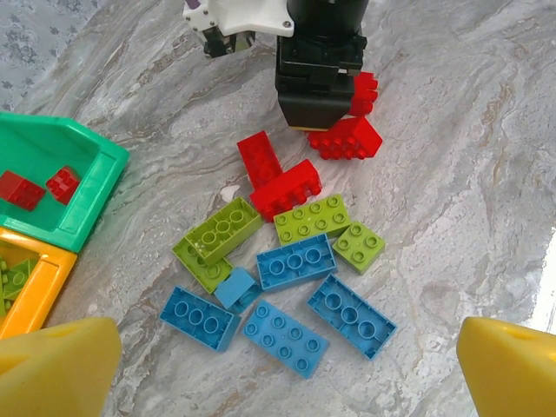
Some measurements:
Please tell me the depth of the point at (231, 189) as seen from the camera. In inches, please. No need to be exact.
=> 14 in
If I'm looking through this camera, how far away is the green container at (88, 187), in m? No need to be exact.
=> 0.35 m
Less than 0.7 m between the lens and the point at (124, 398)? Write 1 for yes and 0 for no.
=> 1
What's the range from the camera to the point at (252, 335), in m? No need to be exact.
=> 0.27 m
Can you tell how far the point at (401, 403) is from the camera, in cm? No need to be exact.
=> 25 cm
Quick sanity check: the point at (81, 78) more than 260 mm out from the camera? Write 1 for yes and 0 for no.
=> 1
